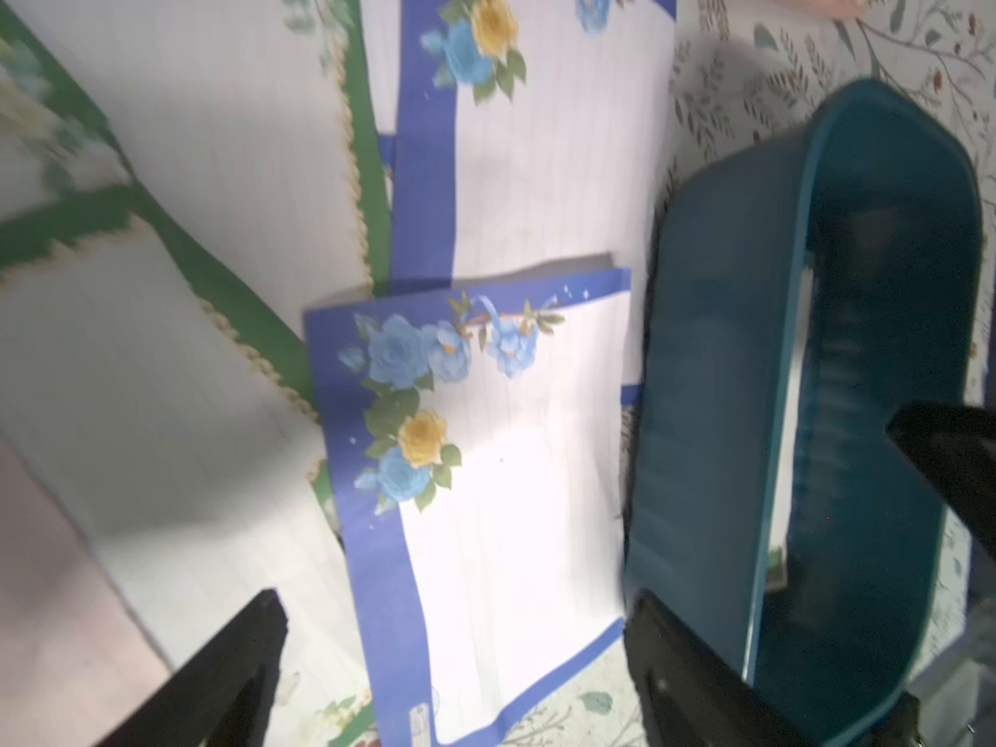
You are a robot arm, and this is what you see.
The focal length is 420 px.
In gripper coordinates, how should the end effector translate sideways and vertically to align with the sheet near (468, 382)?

0.5 cm to the right; 2.1 cm up

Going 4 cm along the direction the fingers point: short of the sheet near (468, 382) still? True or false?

true

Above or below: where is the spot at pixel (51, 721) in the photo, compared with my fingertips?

below

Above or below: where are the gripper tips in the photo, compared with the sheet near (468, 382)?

below

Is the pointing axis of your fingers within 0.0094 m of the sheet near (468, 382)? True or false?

false

